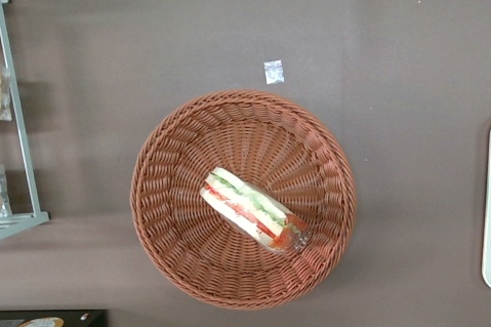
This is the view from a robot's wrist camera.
Q: What's the actual width across the round reddish-brown wicker basket? Reply in plain English.
A: Something like 29.5 cm.
